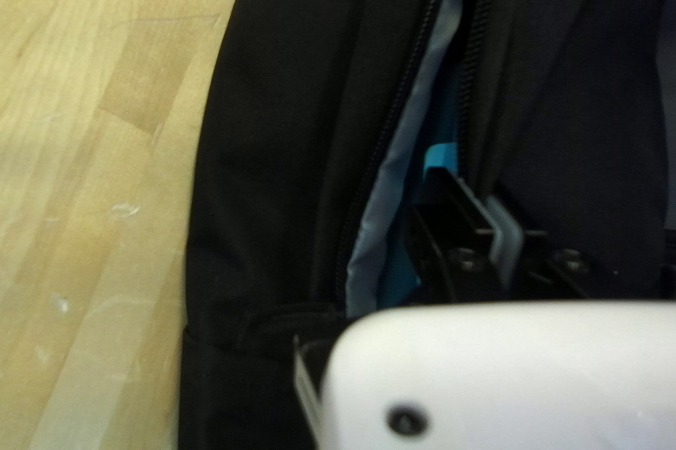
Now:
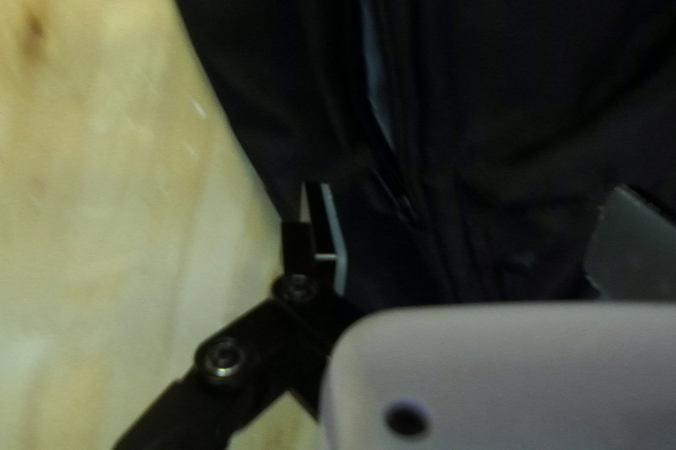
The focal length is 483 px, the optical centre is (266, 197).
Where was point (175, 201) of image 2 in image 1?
[7, 422]
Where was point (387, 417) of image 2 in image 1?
on the gripper
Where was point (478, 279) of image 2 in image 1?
out of view
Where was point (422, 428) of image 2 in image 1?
on the gripper
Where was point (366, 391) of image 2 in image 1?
on the gripper
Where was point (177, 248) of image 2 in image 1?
out of view
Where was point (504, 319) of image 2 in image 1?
on the gripper
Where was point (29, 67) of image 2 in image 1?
out of view
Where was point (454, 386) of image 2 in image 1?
on the gripper
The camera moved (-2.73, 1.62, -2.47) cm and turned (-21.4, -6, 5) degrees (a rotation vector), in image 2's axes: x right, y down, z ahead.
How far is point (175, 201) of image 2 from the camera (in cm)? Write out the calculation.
Same point in image 1: (7, 422)
Lens distortion: small
Without the rotation = (7, 422) rotated by (21.4, 6, -5) degrees = (100, 238)
Disparity in x = 100 - 175 = -75 px
Pixels from centre = 100 - 266 = -166 px
Depth = (focal length · move right - pixels from centre · move ahead) / disparity = (483 · (-2.73) - (-166) · (-2.47)) / (-75) = (-1318.59 - 410.02) / (-75) = -1728.61 / (-75) = 23.0 cm
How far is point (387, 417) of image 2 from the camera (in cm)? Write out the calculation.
Same point in image 1: it moves with the camera, so can't triangulate
Estimated depth ≈ 7.1 cm
